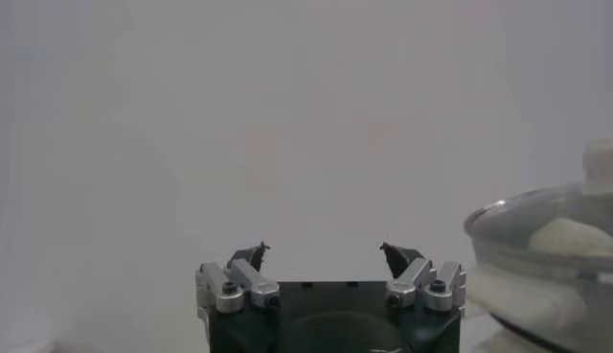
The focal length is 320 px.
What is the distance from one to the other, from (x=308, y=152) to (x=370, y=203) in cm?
13.7

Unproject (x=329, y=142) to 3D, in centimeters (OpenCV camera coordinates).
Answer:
(3.5, -5.9, 52.4)

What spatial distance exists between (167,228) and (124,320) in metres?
0.17

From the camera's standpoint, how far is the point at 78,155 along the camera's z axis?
1.582ft

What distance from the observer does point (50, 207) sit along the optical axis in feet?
1.59

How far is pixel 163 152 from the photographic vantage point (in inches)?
19.52

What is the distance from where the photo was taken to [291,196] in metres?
0.52

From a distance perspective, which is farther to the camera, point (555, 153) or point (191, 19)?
point (555, 153)

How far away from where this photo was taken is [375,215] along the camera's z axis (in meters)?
0.54

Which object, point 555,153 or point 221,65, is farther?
point 555,153

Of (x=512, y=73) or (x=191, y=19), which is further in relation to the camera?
(x=512, y=73)

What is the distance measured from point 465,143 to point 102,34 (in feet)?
2.01

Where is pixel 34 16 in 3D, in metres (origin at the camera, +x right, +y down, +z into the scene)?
(-0.401, -0.235, 0.459)

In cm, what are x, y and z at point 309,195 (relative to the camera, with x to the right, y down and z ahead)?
(0.3, 2.9, 52.7)

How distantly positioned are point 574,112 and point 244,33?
607 mm

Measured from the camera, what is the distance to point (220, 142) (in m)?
0.51

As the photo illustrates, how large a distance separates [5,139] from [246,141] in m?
0.36

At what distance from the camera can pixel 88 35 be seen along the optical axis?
18.46 inches

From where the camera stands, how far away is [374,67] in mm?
525

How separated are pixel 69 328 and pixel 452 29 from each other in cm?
80.6

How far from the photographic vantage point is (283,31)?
1.646ft
